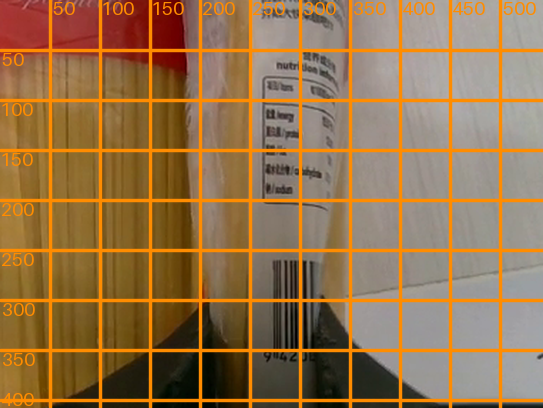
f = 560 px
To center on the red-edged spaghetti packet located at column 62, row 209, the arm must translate left.
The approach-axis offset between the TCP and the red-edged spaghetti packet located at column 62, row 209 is 2.6 centimeters.
